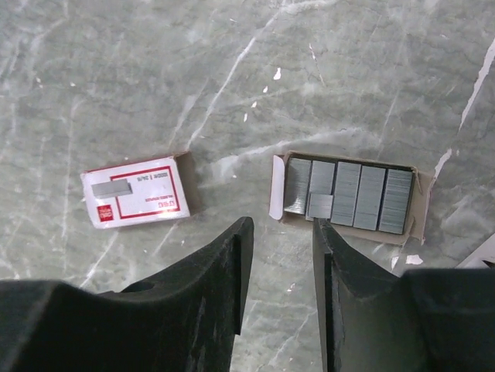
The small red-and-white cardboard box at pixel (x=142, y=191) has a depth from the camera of eight inches.
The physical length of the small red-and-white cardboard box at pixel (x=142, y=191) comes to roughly three inches.
